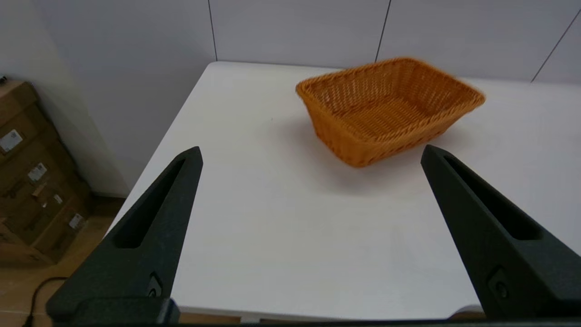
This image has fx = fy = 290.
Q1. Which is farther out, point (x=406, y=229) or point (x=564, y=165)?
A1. point (x=564, y=165)

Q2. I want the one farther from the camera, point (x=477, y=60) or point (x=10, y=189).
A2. point (x=10, y=189)

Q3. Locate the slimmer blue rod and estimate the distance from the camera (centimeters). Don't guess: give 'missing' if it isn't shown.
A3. missing

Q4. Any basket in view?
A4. yes

